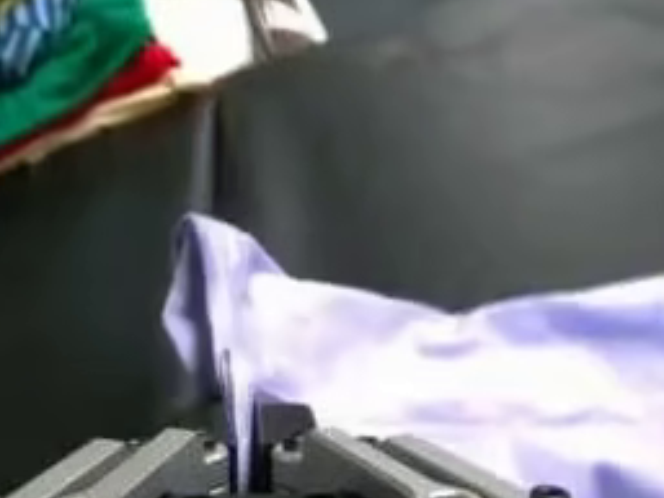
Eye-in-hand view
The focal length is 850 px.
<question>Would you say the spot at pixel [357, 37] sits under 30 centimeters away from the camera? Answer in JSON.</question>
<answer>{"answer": false}</answer>
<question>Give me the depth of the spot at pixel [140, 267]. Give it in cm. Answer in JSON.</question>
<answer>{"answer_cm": 44.2}</answer>
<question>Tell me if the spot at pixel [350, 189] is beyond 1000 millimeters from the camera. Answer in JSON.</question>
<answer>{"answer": false}</answer>
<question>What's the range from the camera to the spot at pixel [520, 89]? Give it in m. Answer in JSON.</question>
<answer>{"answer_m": 0.473}</answer>
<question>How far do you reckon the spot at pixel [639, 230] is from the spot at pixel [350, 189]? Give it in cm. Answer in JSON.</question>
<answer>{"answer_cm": 14.2}</answer>
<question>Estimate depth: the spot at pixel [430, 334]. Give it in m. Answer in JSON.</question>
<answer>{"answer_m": 0.301}</answer>
